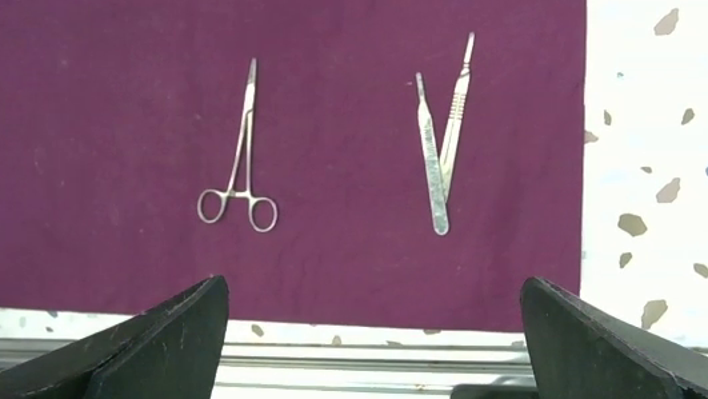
### In order to align with the thin silver instrument at 244,136, should the arm translate left or right?
left

### Along the approach direction, how far must the gripper still advance to reach the thin silver instrument at 244,136?
25 cm

